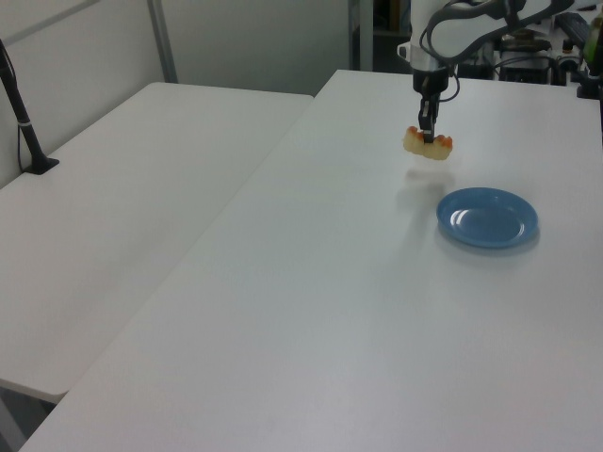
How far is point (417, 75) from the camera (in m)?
1.205
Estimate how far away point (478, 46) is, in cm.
101.6
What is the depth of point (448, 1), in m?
1.096
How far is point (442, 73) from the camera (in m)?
1.193
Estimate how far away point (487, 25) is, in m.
0.984
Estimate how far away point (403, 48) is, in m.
1.225
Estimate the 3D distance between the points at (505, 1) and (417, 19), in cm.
20.8
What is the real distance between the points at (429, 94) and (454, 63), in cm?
15.3
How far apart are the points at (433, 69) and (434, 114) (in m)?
0.115
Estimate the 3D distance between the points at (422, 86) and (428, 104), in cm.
4.3
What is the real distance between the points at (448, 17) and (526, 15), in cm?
13.0
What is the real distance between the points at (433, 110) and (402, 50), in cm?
14.5
